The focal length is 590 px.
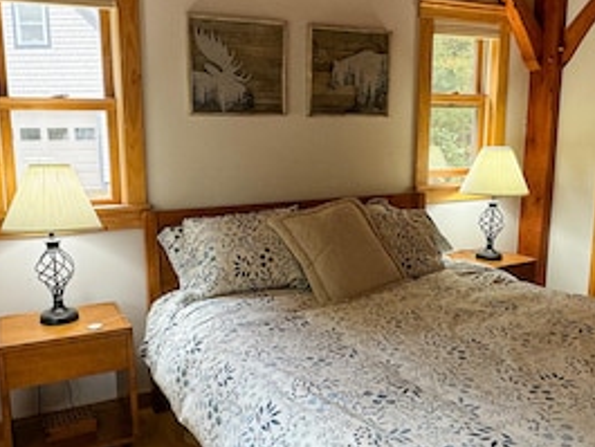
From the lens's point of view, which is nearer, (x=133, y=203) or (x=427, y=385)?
(x=427, y=385)

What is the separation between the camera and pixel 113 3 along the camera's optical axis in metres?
2.51

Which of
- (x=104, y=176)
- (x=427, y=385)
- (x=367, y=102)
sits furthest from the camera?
(x=367, y=102)

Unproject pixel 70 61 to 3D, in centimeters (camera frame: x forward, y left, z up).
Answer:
(251, 97, 69)

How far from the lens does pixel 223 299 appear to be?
93.6 inches

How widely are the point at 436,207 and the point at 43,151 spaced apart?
2.18 meters

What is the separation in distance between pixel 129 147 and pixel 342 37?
1.22 m

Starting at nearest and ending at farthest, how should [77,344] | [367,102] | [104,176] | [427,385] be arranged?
[427,385]
[77,344]
[104,176]
[367,102]

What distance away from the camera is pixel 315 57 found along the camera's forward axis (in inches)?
118

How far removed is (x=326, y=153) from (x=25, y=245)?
152cm

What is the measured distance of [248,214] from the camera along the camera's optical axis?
8.96 feet

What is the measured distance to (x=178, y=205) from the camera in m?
2.77

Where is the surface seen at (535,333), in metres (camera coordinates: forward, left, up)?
(2.02, -0.79, -0.37)

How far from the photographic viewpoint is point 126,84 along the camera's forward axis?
2.56 m

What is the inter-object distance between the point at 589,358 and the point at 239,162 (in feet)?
5.67

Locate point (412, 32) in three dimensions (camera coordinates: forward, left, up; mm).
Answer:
(3252, -604, 1025)

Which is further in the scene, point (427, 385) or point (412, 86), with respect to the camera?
point (412, 86)

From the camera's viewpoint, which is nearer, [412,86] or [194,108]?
[194,108]

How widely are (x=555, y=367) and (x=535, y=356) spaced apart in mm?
90

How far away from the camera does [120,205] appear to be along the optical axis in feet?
8.68

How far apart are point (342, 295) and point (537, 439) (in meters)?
1.16

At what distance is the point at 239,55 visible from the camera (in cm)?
280

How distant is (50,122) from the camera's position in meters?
2.51
